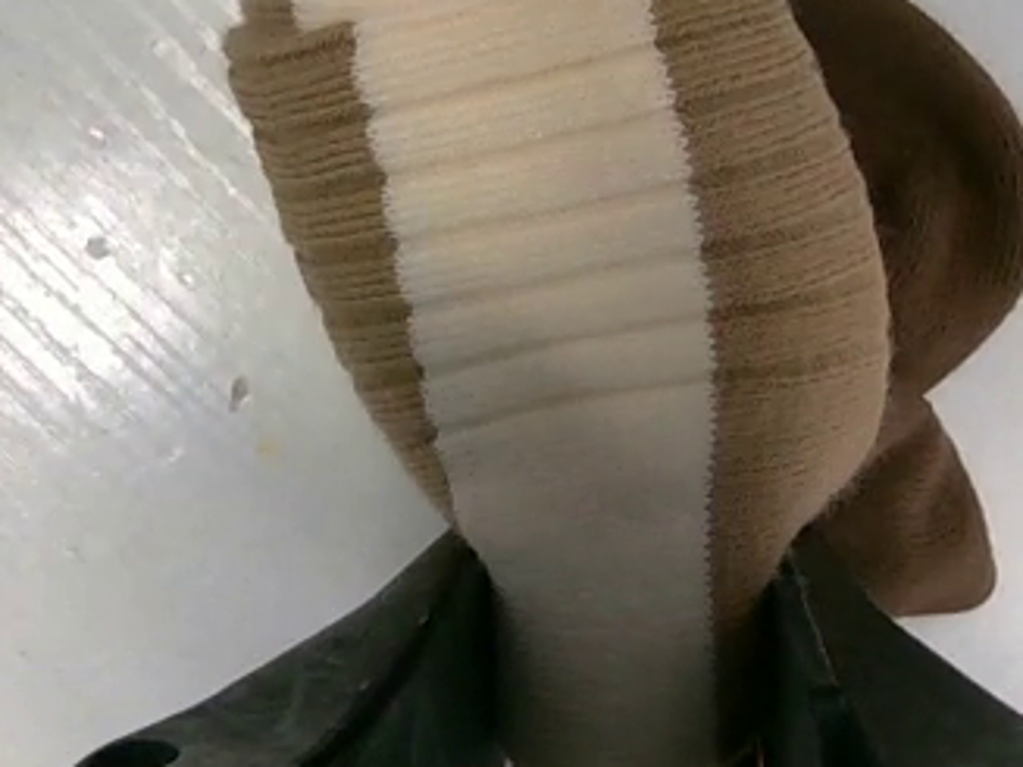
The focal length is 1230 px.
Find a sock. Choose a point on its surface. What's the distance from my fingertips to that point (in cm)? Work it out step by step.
Where the fingertips would meet: pixel (635, 535), depth ≈ 14.9 cm
Sock: pixel (580, 223), depth ≈ 10.1 cm
Forward = object depth − fingertip depth = 10.1 − 14.9 = -4.8 cm
Right of the fingertips ≈ -0.3 cm
Down from the fingertips ≈ -3.1 cm
Distance = √(forward² + right² + down²) = √((-4.8)² + (-0.3)² + (-3.1)²) = 5.7 cm
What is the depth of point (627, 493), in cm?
10.9
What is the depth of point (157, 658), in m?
0.150
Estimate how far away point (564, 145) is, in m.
0.099
